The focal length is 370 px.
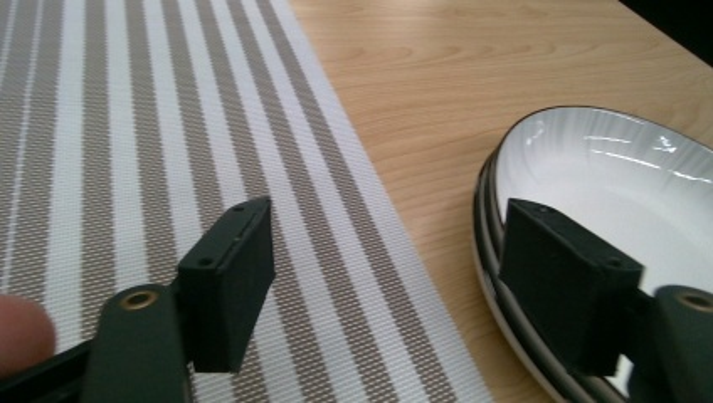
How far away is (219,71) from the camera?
22.6cm

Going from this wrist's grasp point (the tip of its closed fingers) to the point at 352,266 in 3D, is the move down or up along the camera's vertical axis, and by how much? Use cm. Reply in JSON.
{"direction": "down", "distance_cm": 2.2}

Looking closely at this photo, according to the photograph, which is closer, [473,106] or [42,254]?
[42,254]

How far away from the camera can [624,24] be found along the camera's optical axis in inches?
17.26

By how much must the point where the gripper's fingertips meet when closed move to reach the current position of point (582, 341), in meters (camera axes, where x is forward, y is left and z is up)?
(-0.041, -0.036, -0.021)

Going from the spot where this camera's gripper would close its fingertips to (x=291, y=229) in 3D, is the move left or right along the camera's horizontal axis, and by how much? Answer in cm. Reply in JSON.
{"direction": "left", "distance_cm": 4.0}

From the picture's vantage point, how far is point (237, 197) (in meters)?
0.17

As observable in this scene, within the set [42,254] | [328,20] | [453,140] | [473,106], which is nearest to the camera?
[42,254]

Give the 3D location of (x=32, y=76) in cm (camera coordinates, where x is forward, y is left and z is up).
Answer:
(19.1, 17.1, 6.6)

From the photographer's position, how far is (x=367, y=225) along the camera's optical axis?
182 millimetres

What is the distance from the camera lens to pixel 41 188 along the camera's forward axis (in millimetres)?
156

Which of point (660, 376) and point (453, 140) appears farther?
point (453, 140)

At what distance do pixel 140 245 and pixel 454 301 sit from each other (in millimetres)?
139

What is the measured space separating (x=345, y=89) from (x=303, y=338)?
163mm

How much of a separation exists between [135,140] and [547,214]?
18.6cm

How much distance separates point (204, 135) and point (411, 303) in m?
0.14

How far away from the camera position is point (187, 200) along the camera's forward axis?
0.552 feet

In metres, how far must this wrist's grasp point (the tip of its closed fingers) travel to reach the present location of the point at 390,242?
0.07

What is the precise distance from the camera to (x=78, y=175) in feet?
0.54

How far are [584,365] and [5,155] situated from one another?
227 mm

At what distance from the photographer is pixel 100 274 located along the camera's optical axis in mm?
141

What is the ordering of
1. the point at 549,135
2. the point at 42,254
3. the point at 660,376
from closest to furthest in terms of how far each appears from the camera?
the point at 660,376, the point at 42,254, the point at 549,135

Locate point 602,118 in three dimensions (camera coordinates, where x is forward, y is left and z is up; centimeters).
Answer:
(20.6, -14.0, 4.8)

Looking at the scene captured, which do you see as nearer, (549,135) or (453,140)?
(549,135)

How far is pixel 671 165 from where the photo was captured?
21.0cm

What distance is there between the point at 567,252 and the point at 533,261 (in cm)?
1.3

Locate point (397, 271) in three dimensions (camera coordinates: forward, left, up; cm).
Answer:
(17.1, -1.9, -3.2)
